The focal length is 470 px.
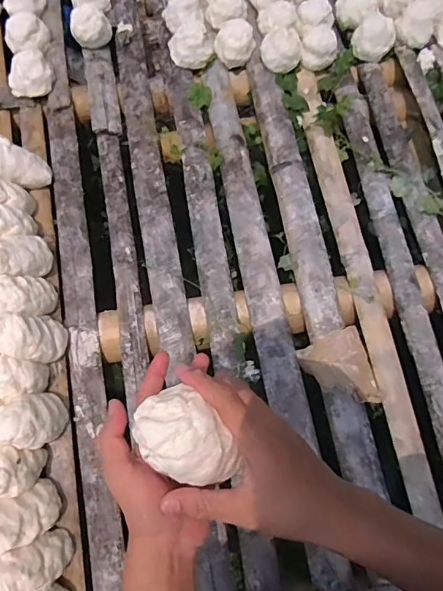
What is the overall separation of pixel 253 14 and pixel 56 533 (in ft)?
2.967

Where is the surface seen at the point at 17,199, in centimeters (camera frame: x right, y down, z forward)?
(-31.4, -14.6, 71.0)

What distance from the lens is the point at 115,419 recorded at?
376 millimetres

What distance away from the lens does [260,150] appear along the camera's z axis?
0.839 meters

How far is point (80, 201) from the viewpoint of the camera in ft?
2.536

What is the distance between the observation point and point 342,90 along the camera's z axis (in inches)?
33.04

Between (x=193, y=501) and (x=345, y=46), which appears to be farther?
(x=345, y=46)

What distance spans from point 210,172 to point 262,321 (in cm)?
26.8

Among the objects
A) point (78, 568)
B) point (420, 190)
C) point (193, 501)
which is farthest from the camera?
point (420, 190)

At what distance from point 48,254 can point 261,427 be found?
47.1 centimetres

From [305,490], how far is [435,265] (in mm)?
513

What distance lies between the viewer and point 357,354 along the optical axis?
68.8 centimetres

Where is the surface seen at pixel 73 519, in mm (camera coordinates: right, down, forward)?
(-198, 300, 605)

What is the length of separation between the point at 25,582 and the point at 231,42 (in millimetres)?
869

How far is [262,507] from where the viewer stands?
35.2 centimetres

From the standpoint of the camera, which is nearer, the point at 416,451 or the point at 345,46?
the point at 416,451

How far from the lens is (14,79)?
2.599ft

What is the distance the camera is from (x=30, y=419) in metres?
0.563

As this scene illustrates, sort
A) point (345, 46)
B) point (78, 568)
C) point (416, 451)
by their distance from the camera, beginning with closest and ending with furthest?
1. point (78, 568)
2. point (416, 451)
3. point (345, 46)

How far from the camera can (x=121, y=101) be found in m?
0.842

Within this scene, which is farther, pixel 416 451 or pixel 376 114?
pixel 376 114

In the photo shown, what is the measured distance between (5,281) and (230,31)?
578 millimetres

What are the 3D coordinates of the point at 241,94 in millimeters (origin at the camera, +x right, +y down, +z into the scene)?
(34, -367, 876)
